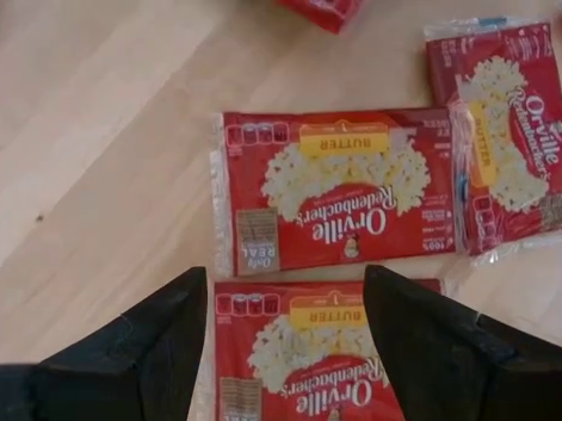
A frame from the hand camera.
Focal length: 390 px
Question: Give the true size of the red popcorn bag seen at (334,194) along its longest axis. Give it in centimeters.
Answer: 16.6

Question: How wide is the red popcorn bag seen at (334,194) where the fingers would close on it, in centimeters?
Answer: 10.0

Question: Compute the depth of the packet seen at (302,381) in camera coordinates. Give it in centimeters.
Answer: 24.9

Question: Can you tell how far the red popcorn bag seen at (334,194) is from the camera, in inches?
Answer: 10.1

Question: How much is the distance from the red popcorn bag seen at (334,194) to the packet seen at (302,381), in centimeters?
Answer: 12.3

